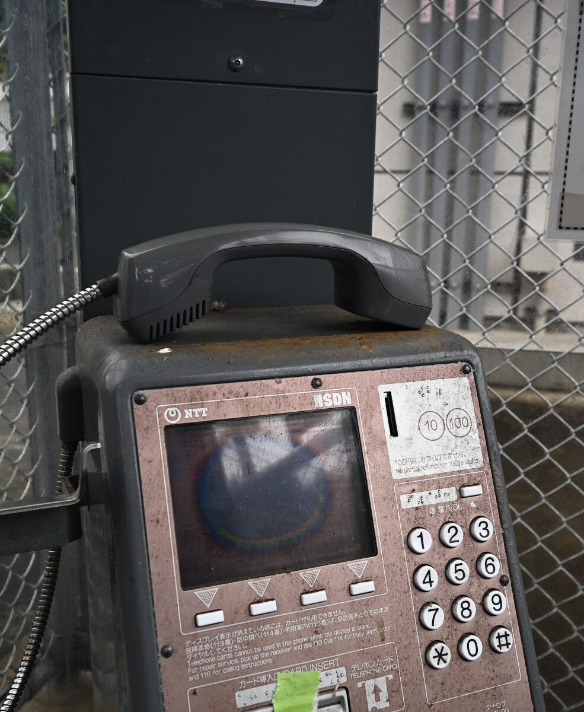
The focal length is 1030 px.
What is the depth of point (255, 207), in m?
0.807
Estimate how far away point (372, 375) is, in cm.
66.3
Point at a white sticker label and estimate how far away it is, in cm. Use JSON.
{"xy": [430, 427], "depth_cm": 66.9}
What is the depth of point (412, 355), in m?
0.676
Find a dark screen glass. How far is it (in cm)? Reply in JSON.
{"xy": [268, 495], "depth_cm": 63.4}
